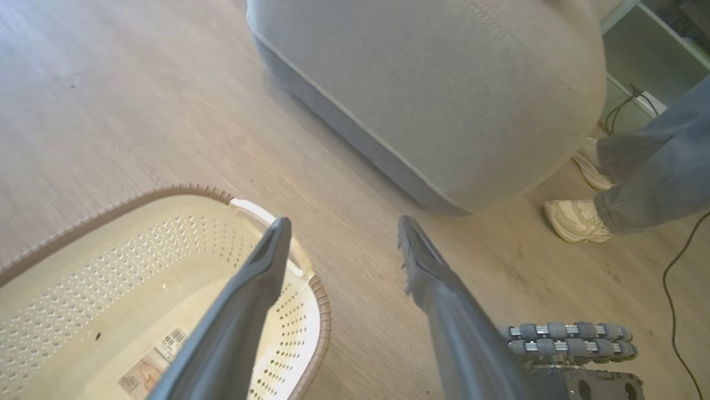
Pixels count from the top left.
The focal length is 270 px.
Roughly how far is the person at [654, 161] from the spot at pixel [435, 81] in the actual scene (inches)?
roughly 24.6 inches
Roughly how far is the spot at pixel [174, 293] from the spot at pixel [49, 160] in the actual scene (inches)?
roughly 10.7 inches
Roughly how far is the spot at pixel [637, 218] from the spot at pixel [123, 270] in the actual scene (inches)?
roughly 38.8 inches
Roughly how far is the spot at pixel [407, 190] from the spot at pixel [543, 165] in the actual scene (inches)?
roughly 8.9 inches
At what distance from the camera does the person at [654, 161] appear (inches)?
roughly 23.0 inches
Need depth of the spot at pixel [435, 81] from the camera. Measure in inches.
roughly 14.2 inches
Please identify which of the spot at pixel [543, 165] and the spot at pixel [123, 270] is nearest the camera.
the spot at pixel [123, 270]
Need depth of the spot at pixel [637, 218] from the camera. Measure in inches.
roughly 24.4 inches
